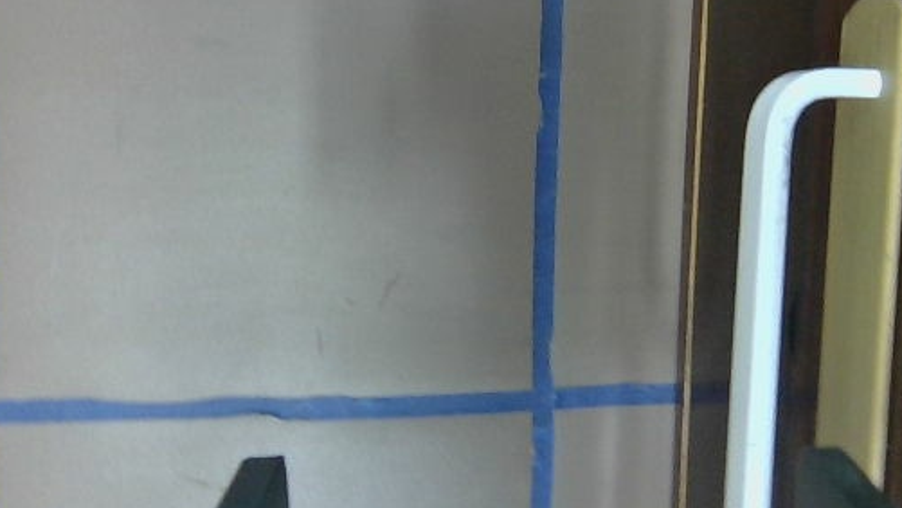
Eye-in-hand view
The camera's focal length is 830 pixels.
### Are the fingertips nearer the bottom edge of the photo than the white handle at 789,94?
Yes

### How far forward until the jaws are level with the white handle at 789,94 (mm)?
79 mm

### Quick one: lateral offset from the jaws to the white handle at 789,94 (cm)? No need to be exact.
Right 7 cm

